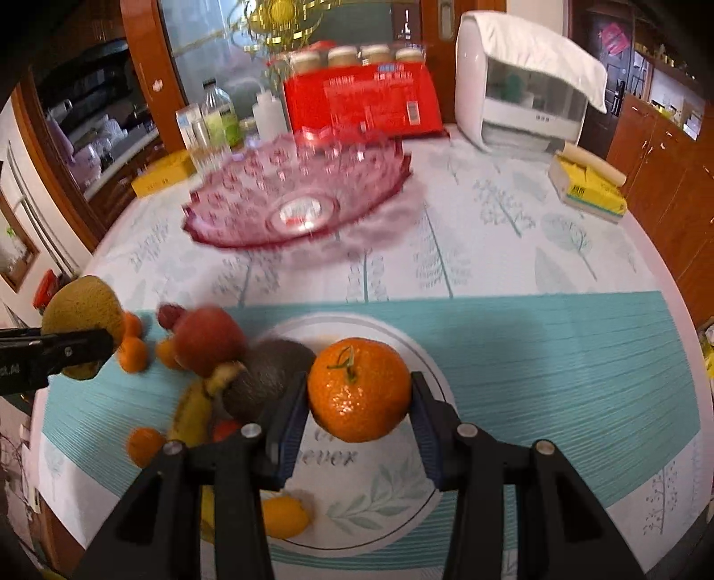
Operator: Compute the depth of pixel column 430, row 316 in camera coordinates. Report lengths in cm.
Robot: Looks like 23.8 cm.
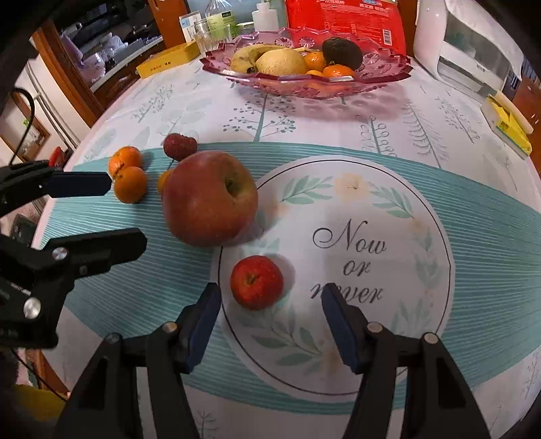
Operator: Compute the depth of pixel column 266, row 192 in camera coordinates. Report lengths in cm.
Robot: Looks like 17.3 cm.
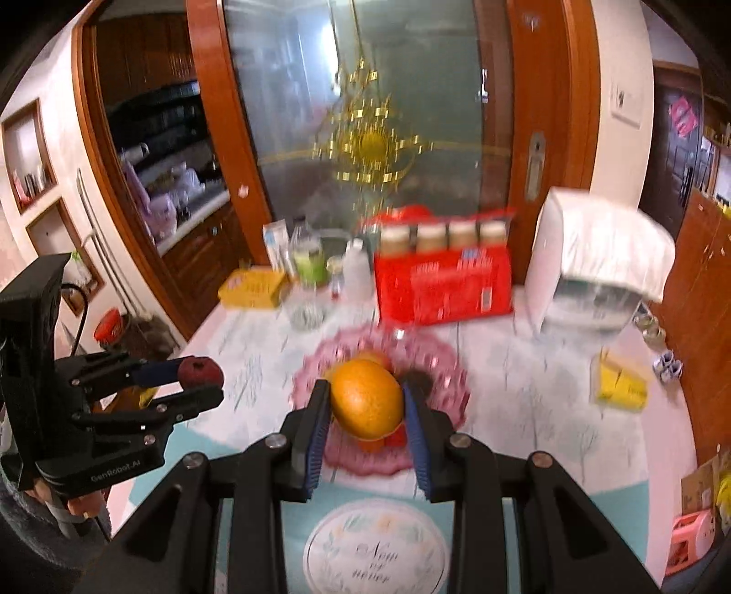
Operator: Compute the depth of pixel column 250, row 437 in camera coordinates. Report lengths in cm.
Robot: Looks like 43.6 cm.
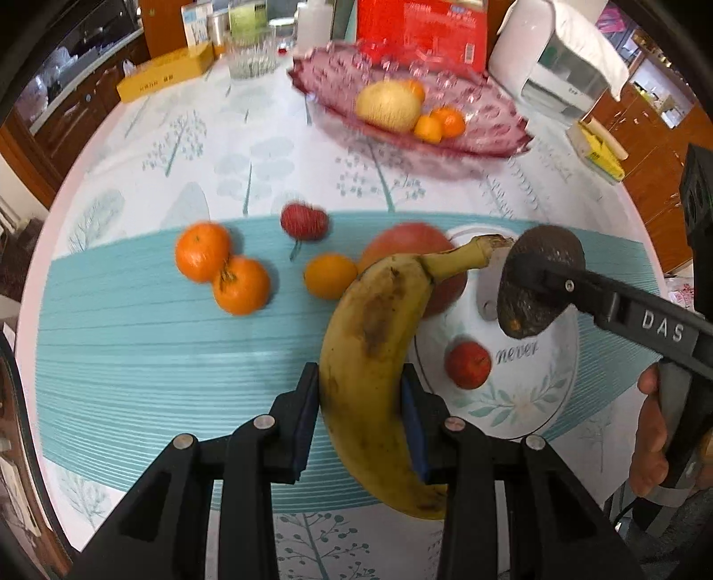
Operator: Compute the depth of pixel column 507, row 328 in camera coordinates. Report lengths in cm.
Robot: Looks like 15.0 cm.
